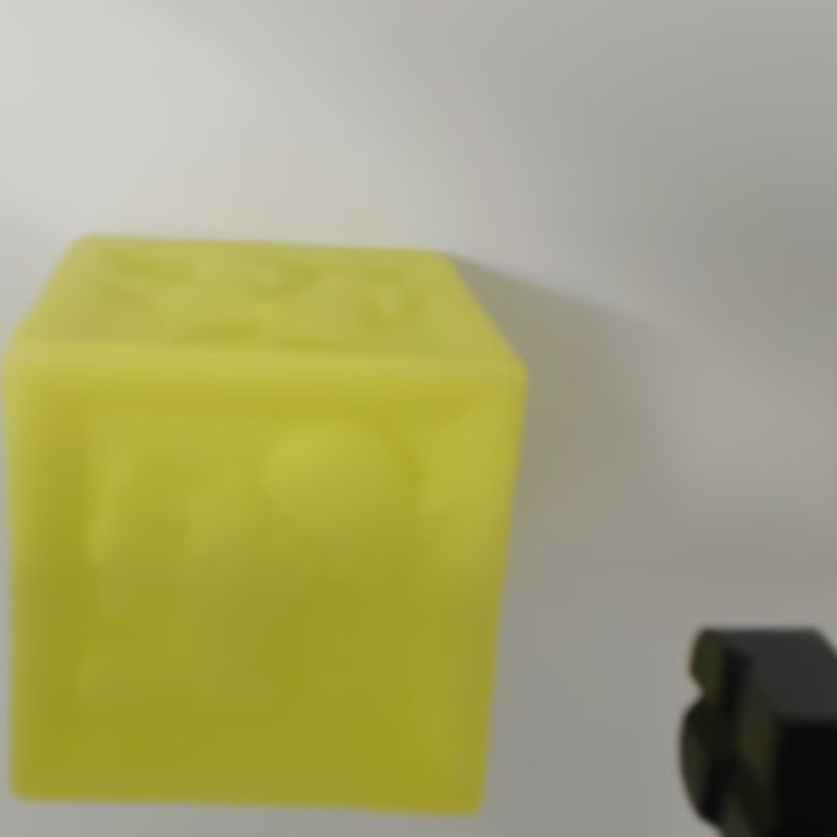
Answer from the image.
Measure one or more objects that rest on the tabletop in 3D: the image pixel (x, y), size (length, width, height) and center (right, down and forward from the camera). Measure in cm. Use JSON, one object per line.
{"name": "yellow cube", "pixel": [260, 496], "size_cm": [5.4, 5.2, 5.4], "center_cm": [-2.1, 0.8, 14.4]}

